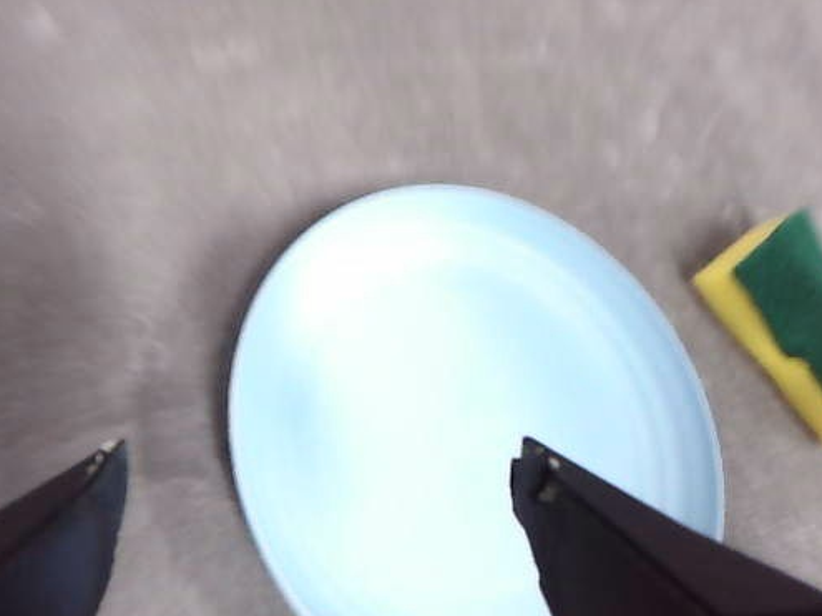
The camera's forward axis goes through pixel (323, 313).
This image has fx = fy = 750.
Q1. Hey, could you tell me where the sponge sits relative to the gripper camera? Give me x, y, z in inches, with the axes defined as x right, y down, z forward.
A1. [8.2, -0.5, 13.9]

